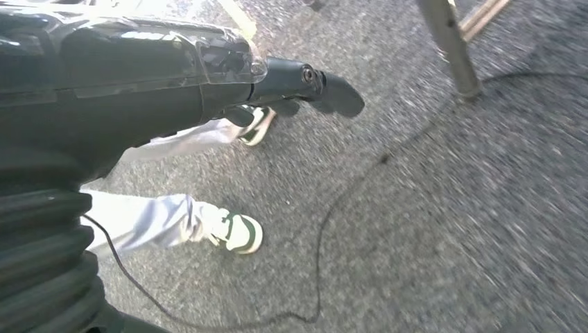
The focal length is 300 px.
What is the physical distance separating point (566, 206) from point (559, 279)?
4.5 centimetres

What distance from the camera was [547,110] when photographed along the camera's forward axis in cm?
20.2

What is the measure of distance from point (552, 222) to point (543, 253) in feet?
0.068

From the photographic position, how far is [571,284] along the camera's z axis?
0.582 ft

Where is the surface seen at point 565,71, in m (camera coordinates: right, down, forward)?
(0.183, -0.066, 0.200)

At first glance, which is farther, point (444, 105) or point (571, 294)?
point (444, 105)

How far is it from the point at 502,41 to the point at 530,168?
101mm

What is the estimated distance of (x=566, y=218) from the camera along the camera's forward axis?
185 mm

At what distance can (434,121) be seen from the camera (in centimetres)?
24.6

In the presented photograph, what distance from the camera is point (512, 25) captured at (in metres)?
0.226

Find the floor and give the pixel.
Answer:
[444,222]

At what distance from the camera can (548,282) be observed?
0.183 m

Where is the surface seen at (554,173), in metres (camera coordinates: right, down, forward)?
(0.169, 0.003, 0.193)

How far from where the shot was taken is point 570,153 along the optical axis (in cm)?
19.0

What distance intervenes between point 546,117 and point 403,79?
110 millimetres

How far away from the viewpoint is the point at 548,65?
8.15 inches
